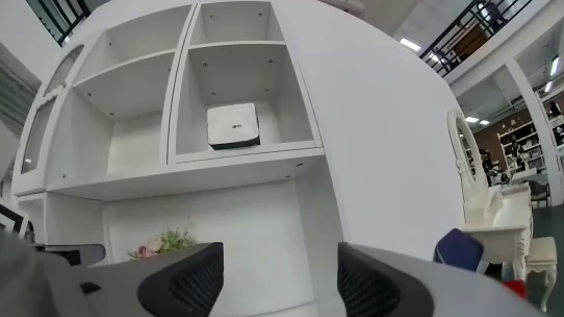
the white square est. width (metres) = 0.087
